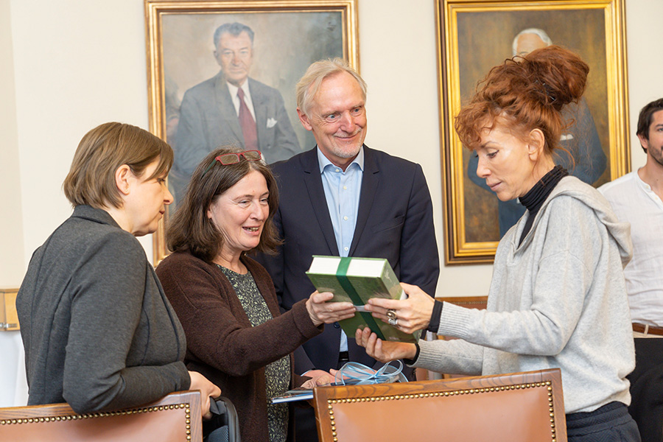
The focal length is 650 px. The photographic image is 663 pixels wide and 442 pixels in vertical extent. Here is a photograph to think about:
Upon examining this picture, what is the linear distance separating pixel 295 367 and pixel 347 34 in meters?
2.30

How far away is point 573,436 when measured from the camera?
1704 mm

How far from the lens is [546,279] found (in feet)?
5.43

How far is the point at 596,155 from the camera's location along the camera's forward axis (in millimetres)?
4203

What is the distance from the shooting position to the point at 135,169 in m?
1.72

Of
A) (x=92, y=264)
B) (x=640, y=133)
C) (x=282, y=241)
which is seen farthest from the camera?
(x=640, y=133)

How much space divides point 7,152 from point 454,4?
2863 mm

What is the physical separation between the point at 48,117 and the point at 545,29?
3.17 meters

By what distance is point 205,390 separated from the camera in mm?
1799

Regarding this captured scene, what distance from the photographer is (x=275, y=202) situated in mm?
2463

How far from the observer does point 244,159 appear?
2.30m

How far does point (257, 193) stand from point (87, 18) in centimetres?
240

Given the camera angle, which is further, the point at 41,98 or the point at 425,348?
the point at 41,98

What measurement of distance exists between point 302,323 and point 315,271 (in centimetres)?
30

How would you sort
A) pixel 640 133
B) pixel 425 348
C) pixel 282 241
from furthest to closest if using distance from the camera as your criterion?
pixel 640 133, pixel 282 241, pixel 425 348

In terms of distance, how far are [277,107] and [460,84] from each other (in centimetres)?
117

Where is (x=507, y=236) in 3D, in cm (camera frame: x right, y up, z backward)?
(54, -5, -200)

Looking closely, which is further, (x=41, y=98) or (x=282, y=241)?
(x=41, y=98)

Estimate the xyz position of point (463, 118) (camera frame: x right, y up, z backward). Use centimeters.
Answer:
(40, 31, -195)

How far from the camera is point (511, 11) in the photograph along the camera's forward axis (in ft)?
13.6

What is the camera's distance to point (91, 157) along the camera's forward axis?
5.53 feet

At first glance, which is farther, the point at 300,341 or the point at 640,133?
the point at 640,133

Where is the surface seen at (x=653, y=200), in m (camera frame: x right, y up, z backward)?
(1.65, 0.11, -3.32)
